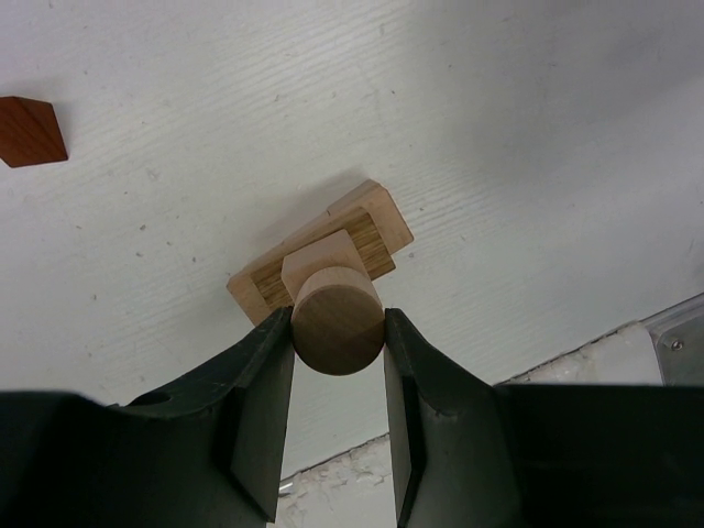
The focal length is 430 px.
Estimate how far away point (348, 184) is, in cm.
24.0
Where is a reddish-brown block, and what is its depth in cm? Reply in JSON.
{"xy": [30, 132], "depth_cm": 20.4}
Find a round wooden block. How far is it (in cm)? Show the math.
Position in the image: (338, 312)
Endpoints: (292, 320), (383, 320)
Apparent size = 383 - 292 = 91 px
Real size ≈ 2.7 cm
Depth = focal length · real size / apparent size = 430 · 2.7 / 91 = 12.8 cm
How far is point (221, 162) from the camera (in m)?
0.229
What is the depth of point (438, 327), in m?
0.272
